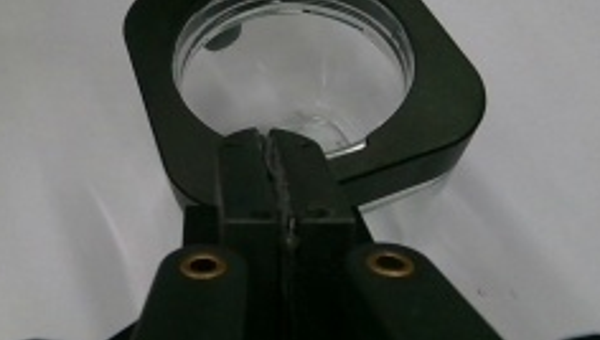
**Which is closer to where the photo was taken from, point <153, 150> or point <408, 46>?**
point <408, 46>

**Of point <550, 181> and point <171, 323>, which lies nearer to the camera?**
point <171, 323>

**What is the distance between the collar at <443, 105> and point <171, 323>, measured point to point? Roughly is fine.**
approx. 8 cm

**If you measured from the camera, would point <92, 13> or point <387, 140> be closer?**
point <387, 140>

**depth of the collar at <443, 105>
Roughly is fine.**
approx. 13 cm

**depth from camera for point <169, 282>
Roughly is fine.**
approx. 7 cm

